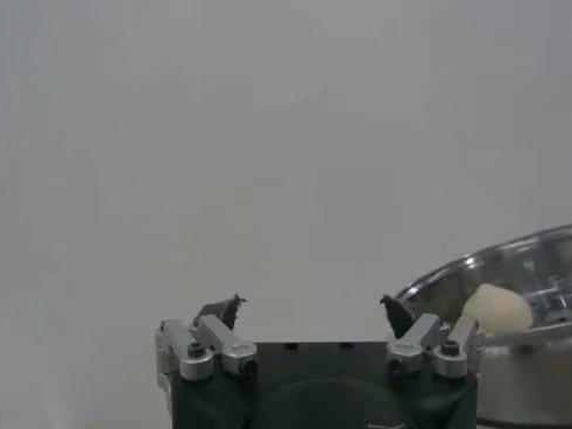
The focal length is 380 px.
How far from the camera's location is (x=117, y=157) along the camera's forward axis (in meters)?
0.656

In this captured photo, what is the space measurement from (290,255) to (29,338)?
18.22 inches

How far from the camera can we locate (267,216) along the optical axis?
67.8 cm

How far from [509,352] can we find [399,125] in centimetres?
49.4

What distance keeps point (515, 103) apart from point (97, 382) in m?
0.895

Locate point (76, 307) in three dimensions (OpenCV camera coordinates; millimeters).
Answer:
(-358, 158, 654)

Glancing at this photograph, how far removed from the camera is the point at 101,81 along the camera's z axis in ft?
2.135

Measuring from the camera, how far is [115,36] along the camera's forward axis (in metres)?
0.653

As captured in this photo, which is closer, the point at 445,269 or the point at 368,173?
the point at 445,269

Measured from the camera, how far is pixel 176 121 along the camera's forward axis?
665mm

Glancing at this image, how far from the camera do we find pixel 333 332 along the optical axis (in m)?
0.687

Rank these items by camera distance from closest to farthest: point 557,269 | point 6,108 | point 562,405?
1. point 562,405
2. point 557,269
3. point 6,108

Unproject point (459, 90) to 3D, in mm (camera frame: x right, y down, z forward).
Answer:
(315, -225, 687)

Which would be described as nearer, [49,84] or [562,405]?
[562,405]

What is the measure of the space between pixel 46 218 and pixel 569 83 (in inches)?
37.69

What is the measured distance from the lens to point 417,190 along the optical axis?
27.03 inches

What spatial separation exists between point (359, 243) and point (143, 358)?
429 millimetres

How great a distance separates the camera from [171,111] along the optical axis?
2.177ft

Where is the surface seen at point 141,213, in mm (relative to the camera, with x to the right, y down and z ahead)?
(-248, -1, 662)

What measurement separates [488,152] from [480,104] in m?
0.088

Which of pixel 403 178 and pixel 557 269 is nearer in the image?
pixel 557 269

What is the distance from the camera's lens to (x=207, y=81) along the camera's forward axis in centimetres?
66.8

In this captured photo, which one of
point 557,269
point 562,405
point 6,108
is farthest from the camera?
point 6,108
